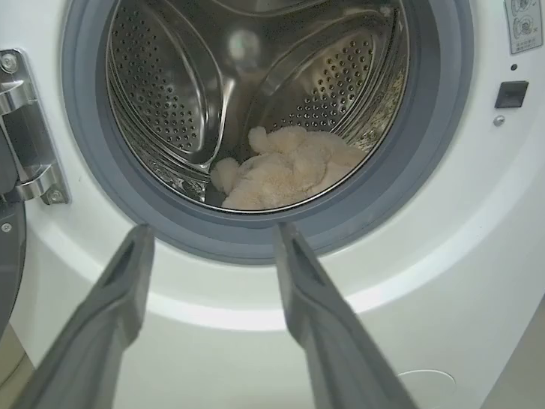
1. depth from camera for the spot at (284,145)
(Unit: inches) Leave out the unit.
24.4
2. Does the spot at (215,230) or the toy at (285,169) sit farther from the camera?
toy at (285,169)
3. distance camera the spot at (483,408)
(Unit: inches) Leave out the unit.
23.2
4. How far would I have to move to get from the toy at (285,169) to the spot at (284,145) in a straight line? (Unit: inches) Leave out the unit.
2.4
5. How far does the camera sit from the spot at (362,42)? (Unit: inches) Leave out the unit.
25.4
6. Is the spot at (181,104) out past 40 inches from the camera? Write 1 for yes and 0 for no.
0
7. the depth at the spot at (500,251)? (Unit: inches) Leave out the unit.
15.4
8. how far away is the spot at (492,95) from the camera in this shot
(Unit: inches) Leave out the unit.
13.0
